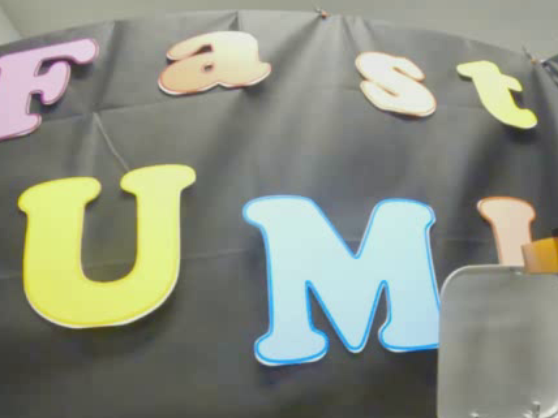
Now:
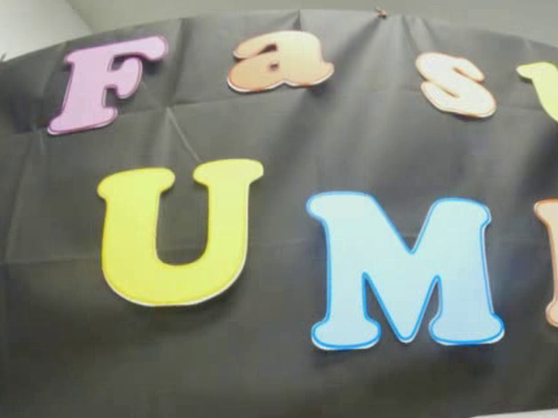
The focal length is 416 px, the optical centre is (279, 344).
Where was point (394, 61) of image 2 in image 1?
[333, 61]
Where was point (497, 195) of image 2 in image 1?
[440, 195]
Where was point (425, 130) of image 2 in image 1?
[365, 130]
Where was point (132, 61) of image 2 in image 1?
[60, 65]
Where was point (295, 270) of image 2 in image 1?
[233, 281]
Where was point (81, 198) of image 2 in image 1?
[2, 213]
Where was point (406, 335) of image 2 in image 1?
[355, 345]
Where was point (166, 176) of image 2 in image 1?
[91, 186]
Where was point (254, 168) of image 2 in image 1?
[186, 174]
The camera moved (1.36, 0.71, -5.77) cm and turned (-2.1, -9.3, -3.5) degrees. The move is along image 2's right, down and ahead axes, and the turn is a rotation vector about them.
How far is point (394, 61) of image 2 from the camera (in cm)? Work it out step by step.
In image 1: (333, 61)
Lens distortion: too large to triangulate
Depth ≈ 77.4 cm
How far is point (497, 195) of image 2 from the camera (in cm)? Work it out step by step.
In image 1: (440, 195)
Lens distortion: too large to triangulate
Depth ≈ 77.4 cm
